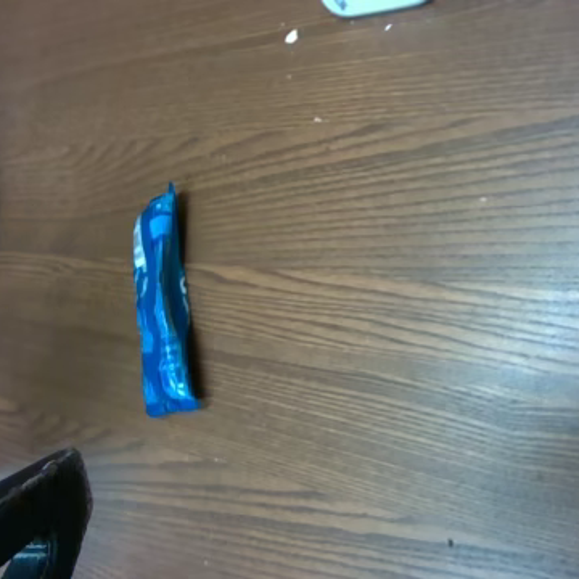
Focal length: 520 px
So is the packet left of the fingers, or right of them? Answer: left
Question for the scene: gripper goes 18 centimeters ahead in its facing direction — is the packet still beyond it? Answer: Yes
